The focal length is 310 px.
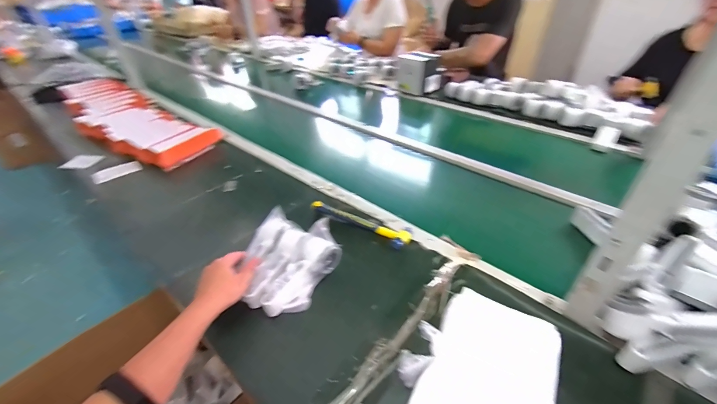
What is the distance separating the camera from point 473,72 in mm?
1577

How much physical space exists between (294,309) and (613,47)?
2338 millimetres

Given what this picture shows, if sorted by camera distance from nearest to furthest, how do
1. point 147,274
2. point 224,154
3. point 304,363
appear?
1. point 304,363
2. point 224,154
3. point 147,274

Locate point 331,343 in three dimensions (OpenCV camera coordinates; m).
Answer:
(-0.058, 0.303, 0.669)

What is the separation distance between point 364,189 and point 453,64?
2.526 feet

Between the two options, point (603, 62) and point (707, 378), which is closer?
point (707, 378)

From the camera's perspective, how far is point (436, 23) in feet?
5.38

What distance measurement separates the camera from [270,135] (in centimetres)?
203.6

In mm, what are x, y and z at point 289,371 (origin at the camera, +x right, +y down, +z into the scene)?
(-140, 345, 639)

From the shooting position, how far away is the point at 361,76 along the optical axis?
4.729 feet

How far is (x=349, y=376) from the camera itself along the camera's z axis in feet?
1.51

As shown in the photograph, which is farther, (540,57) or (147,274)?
(540,57)

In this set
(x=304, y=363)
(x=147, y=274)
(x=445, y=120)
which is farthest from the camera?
(x=445, y=120)

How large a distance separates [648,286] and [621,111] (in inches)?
29.52

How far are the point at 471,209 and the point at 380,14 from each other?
129.4 centimetres

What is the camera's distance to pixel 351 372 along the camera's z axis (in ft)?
1.52

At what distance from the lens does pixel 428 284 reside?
0.58 metres

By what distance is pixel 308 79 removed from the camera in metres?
1.47

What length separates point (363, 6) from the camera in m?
1.83

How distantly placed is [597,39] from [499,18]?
908mm

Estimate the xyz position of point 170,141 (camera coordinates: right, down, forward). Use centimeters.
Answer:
(-58.9, -18.9, 99.0)

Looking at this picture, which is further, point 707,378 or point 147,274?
point 147,274

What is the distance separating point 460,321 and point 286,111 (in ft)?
5.80
